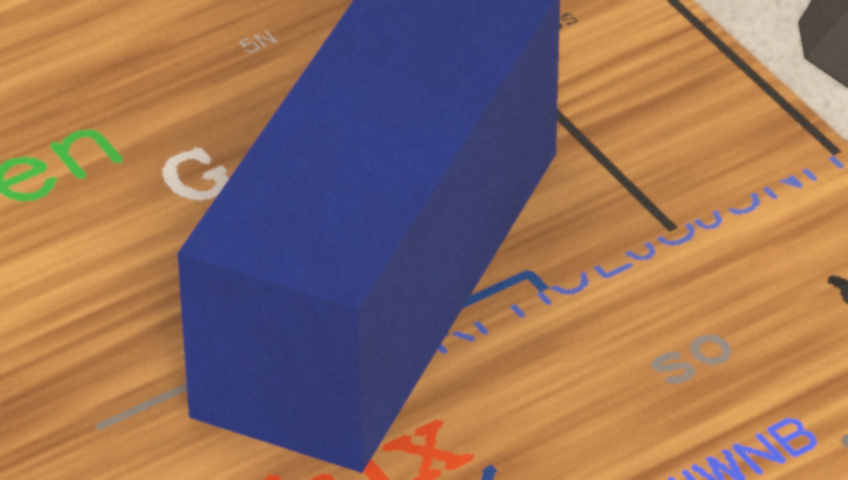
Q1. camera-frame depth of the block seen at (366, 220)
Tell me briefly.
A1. Roughly 33.4 inches from the viewpoint.

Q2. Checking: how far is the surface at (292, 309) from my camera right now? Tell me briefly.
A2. The camera is 33.0 inches from the surface at (292, 309).

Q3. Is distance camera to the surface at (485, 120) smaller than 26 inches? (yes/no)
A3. No.

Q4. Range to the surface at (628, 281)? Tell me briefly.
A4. That's 35.8 inches.

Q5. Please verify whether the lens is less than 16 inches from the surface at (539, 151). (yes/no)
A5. No.

